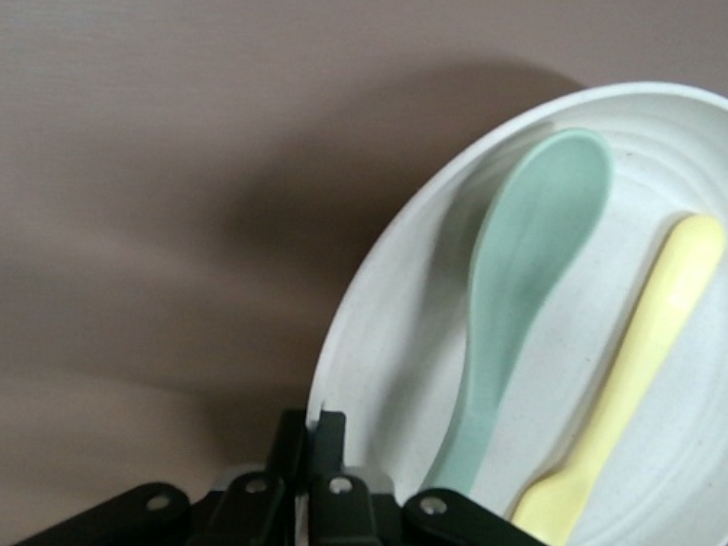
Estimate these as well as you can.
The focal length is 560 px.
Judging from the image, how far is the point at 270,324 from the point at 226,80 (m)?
Around 0.078 m, point to point.

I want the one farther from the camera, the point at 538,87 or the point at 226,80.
the point at 538,87

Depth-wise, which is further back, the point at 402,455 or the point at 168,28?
I think the point at 402,455.

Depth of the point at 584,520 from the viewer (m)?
It's about 0.221 m away.

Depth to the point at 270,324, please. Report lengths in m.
Roughly 0.185 m from the viewpoint.

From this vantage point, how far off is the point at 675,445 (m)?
Estimated at 0.222 m.

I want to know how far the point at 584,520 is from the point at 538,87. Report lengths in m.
My estimate is 0.164 m.

